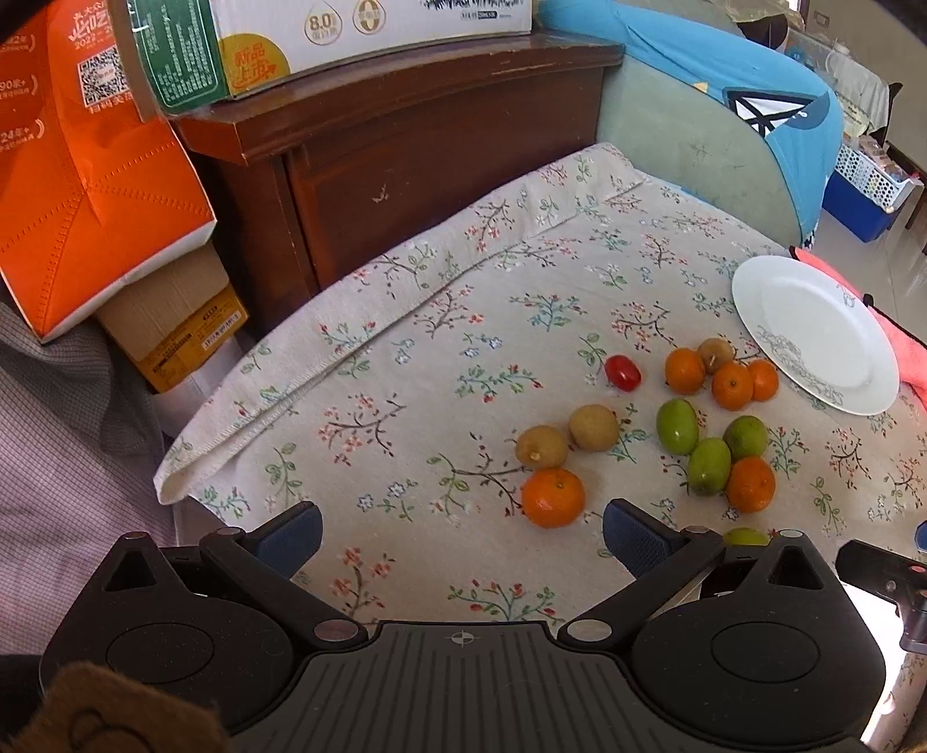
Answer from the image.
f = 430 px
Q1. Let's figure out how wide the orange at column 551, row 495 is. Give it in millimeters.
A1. The orange at column 551, row 495: about 34 millimeters.

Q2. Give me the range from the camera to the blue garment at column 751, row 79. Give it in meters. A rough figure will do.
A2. Somewhere near 0.32 meters.

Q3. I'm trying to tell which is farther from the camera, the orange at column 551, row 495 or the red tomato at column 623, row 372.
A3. The more distant is the red tomato.

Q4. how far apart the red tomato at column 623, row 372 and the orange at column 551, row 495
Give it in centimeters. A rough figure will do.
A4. Best guess: 11 centimeters.

